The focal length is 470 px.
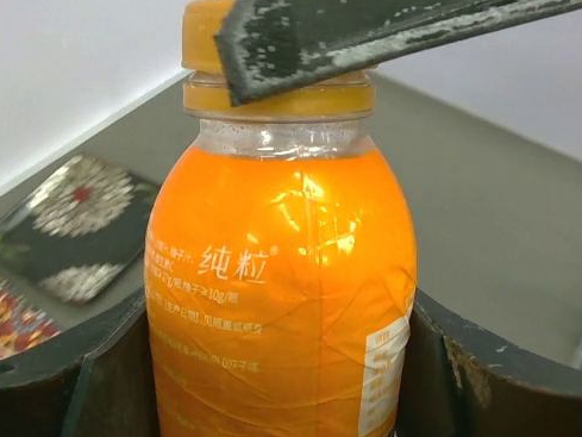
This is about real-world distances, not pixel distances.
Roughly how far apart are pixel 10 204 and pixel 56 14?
270 mm

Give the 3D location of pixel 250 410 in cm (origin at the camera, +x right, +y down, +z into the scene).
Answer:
(-0.8, 3.6, 8.7)

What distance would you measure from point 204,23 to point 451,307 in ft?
1.68

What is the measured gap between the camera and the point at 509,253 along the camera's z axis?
0.58m

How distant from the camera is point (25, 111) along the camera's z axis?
25.62 inches

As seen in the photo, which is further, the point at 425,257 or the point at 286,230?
the point at 425,257

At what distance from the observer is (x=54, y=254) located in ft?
1.87

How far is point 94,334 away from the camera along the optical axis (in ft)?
0.30

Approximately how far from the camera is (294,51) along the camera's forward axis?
0.07m

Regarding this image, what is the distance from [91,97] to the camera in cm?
72.6

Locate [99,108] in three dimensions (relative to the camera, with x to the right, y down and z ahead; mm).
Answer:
(-314, -179, 749)

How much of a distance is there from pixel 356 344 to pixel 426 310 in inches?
0.95

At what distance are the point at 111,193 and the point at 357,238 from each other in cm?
60.4

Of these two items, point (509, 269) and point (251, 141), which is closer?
point (251, 141)

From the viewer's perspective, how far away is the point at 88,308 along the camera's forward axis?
0.53 metres

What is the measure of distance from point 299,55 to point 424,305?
0.07 metres

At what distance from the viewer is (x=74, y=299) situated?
52.1 cm

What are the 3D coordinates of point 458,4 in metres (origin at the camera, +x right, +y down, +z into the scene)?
(0.026, -0.033, 0.073)

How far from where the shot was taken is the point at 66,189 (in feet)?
2.09

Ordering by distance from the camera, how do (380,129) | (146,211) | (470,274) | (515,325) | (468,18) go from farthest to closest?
1. (380,129)
2. (146,211)
3. (470,274)
4. (515,325)
5. (468,18)

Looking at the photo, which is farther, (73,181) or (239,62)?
(73,181)

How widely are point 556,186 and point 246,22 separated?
0.69m

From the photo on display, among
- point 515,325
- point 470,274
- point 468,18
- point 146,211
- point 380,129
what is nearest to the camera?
point 468,18
